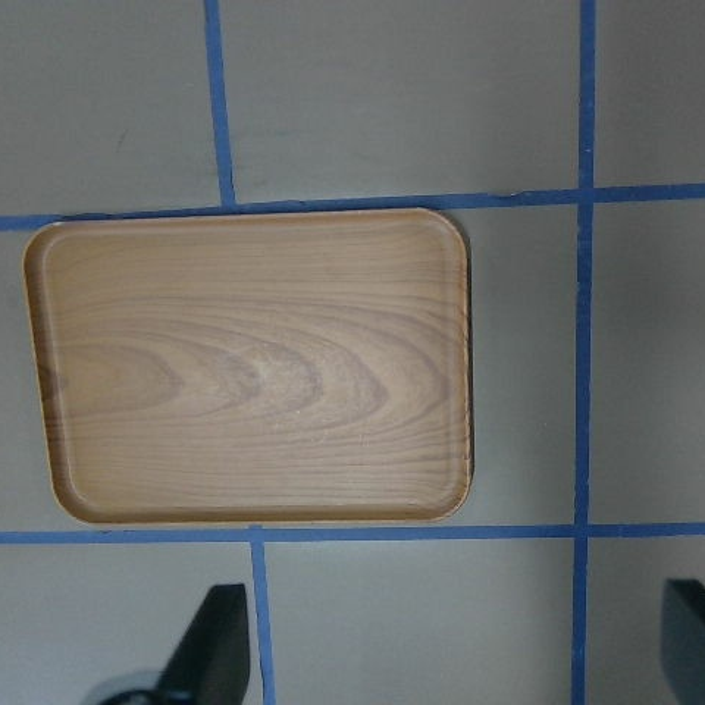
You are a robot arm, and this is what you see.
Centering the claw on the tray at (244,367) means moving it 125 millimetres left and 11 millimetres up.
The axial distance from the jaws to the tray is 333 millimetres.
